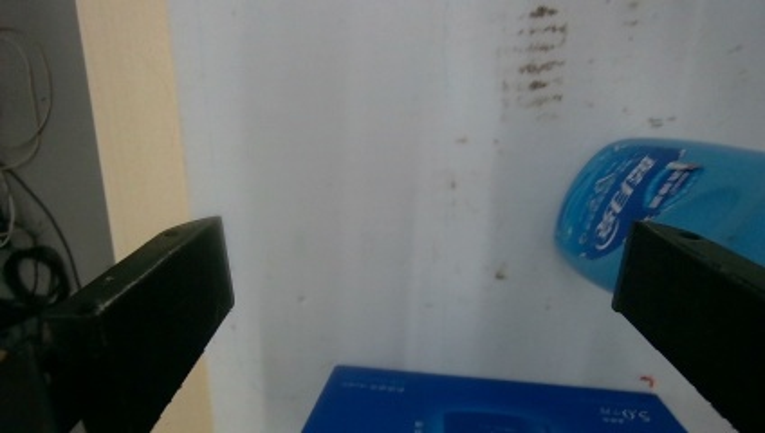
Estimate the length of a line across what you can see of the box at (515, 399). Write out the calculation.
Physical size ≈ 24.6 cm
Opposite edges: (318, 399), (659, 399)
Apparent size = 659 - 318 = 341 px
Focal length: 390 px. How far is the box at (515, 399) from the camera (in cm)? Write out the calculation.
Depth = focal length · physical size / apparent size = 390 · 24.6 / 341 = 28.1 cm
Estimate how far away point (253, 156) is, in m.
0.300
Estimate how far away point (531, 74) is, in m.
0.260
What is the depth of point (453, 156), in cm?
27.7
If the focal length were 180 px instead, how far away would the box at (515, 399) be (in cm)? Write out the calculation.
Depth = focal length · physical size / apparent size = 180 · 24.6 / 341 = 13.0 cm
